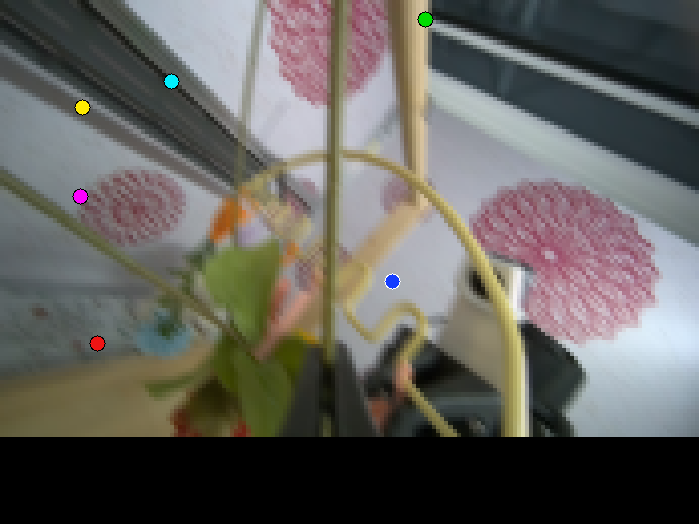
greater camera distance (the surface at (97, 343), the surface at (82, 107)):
The surface at (97, 343)
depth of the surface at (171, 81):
0.37 m
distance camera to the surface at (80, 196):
0.41 m
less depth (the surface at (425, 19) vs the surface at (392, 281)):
The surface at (425, 19)
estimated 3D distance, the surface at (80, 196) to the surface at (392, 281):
0.73 m
